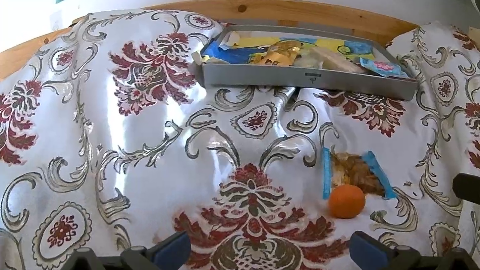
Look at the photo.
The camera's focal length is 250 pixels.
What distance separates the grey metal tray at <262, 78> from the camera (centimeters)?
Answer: The grey metal tray at <262, 78> has a depth from the camera of 36.1 centimeters.
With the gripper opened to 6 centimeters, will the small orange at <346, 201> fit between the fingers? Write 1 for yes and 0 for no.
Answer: 1
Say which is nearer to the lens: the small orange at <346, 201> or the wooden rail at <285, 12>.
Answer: In this photo, of the small orange at <346, 201> and the wooden rail at <285, 12>, the one closer to the camera is the small orange.
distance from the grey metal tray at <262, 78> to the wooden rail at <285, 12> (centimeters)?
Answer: Measured in 3D, the distance from the grey metal tray at <262, 78> to the wooden rail at <285, 12> is 27.4 centimeters.
